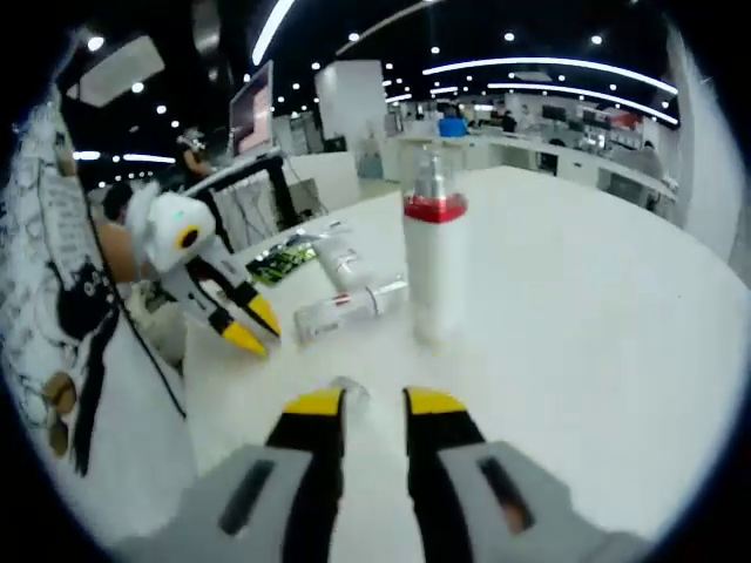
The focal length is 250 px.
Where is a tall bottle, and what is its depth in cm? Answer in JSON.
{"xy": [434, 204], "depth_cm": 14.8}
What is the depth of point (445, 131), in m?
2.438
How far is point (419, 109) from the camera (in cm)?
424.0
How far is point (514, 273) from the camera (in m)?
0.279
